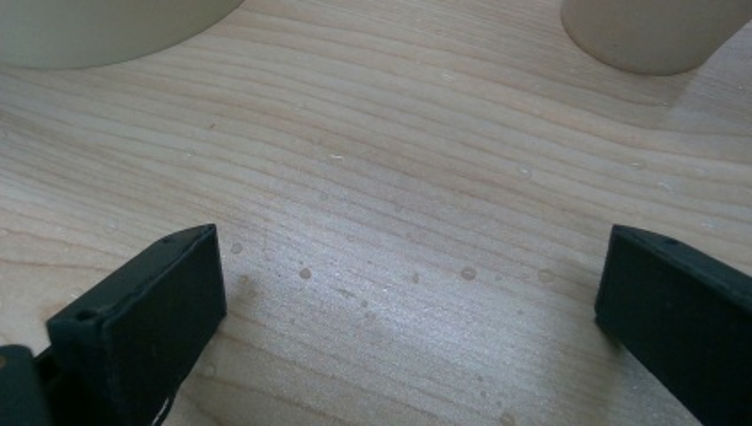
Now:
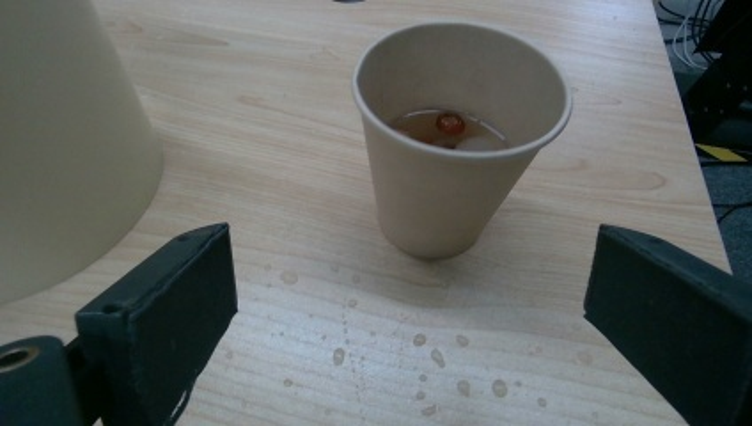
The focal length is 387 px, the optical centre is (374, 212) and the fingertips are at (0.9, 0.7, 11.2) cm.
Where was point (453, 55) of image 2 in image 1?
out of view
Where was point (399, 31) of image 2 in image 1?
out of view
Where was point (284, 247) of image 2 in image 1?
[437, 42]
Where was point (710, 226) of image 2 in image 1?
out of view
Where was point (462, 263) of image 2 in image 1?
[688, 83]
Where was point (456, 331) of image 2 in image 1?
[689, 159]
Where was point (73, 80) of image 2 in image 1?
out of view
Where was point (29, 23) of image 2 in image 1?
out of view
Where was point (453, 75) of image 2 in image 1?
out of view
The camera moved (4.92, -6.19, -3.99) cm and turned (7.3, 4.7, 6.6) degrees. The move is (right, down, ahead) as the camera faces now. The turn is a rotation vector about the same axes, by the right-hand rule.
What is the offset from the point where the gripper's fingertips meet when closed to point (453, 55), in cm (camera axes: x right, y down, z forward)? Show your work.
Same point in image 1: out of view, so can't triangulate
Depth by eye ≈ 16.2 cm
Right of the camera = (x − centre x) × depth ÷ focal length = (453 − 374) × 16.2 ÷ 387 = 3.3 cm
Down from the camera = (y − centre y) × depth ÷ focal length = (55 − 212) × 16.2 ÷ 387 = -6.6 cm
From the fingertips = (right, down, depth) − fingertips = (3.3, -6.6, 16.2) − (0.9, 0.7, 11.2) = (2.4, -7.3, 5.0) cm
Between the fingers? no
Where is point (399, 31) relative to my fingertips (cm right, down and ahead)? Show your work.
Same point in image 1: out of view, so can't triangulate
Depth by eye ≈ 14.9 cm
Right of the camera = (x − centre x) × depth ÷ focal length = (399 − 374) × 14.9 ÷ 387 = 1.0 cm
Down from the camera = (y − centre y) × depth ÷ focal length = (31 − 212) × 14.9 ÷ 387 = -7.0 cm
From the fingertips = (right, down, depth) − fingertips = (1.0, -7.0, 14.9) − (0.9, 0.7, 11.2) = (0.1, -7.7, 3.7) cm
Between the fingers? no
